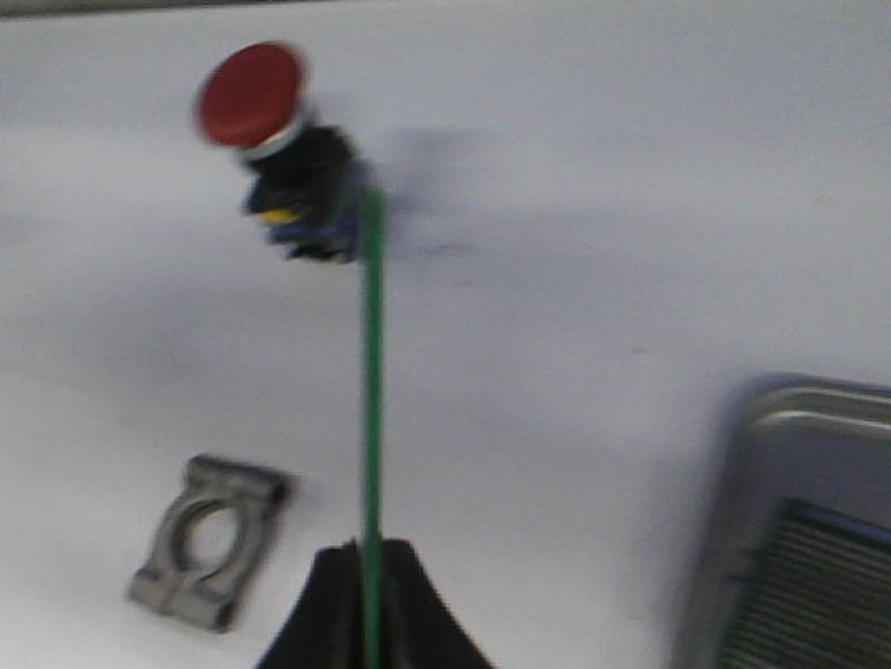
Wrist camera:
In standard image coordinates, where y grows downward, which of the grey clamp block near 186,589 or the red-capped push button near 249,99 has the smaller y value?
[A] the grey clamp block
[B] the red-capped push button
[B]
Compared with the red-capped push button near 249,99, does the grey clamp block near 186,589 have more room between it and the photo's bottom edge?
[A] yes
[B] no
[B]
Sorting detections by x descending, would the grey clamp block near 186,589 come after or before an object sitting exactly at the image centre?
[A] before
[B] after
[B]
